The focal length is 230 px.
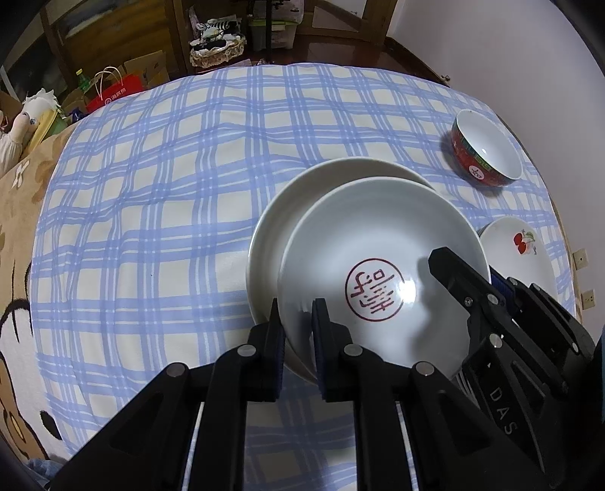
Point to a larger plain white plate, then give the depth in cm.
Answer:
(272, 226), 12.8 cm

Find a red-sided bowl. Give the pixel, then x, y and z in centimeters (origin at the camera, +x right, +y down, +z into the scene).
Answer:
(485, 150), at (25.4, -12.9, 22.1)

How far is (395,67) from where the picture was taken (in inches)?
47.37

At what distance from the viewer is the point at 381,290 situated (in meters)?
0.139

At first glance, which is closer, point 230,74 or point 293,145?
point 293,145

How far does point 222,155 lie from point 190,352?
169mm

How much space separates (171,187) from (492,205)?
1.171ft

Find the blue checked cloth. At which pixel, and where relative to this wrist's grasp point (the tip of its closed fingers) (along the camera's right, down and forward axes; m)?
(170, 188), offset (-0.120, -0.088, 0.059)

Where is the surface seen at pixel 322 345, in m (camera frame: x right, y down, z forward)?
(0.009, 0.037, 0.081)

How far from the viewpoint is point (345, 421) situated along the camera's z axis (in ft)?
0.428

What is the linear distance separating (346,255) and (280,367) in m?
0.082

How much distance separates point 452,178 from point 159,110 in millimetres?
365

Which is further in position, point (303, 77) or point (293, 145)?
point (303, 77)

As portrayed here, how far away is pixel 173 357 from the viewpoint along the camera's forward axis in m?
0.139

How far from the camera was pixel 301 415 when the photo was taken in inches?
5.14

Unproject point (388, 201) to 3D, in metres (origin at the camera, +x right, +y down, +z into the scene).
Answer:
(0.050, -0.025, 0.122)

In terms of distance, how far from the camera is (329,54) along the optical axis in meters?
1.127

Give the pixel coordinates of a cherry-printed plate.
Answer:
[518, 241]

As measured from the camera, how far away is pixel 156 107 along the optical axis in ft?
0.739

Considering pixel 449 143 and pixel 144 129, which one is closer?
pixel 144 129

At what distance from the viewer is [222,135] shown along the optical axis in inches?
8.06
